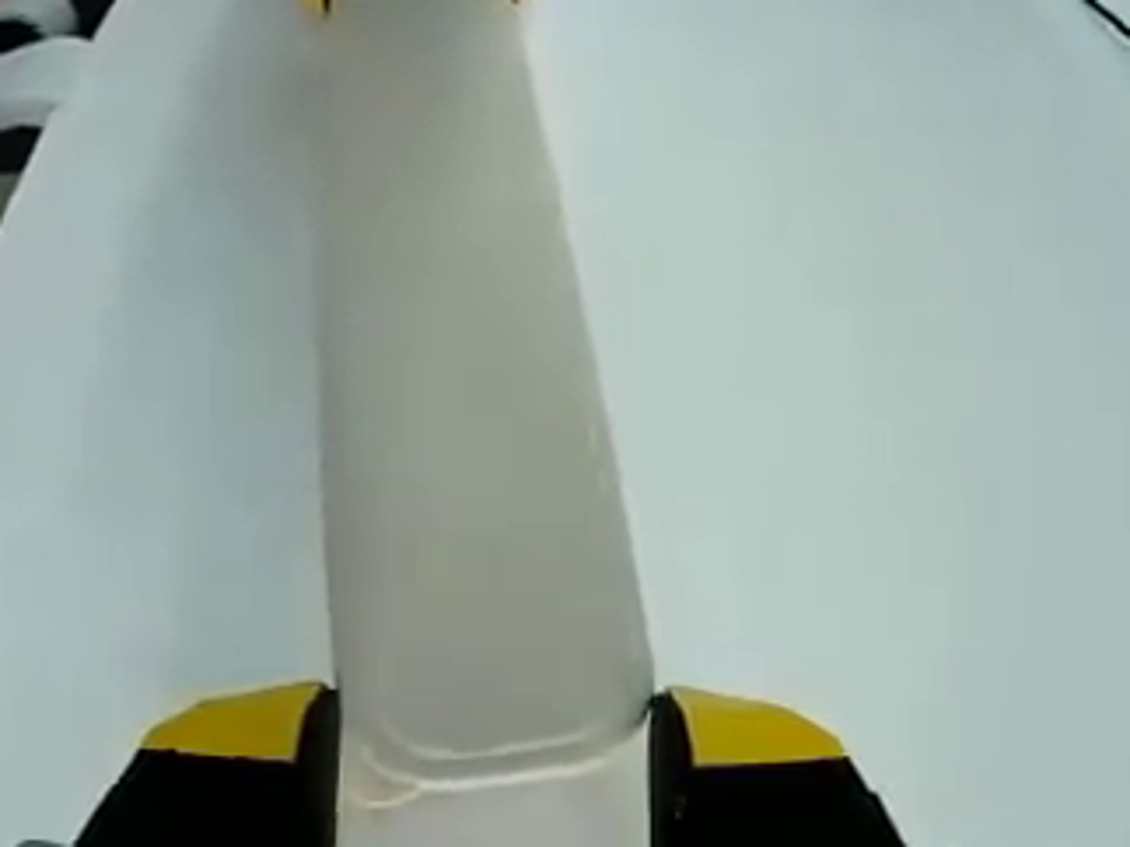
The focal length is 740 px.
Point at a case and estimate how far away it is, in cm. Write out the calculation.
Pixel: (456, 330)
Opposite edges: (322, 372), (590, 337)
Size in pixels = sqrt((590 - 322)^2 + (372 - 337)^2) = 270 px
Real size: about 5.1 cm
Distance = focal length * real size / size in pixels = 740 * 5.1 / 270 = 14.0 cm
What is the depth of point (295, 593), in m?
0.151
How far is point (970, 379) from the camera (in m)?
0.186
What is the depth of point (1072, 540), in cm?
16.2
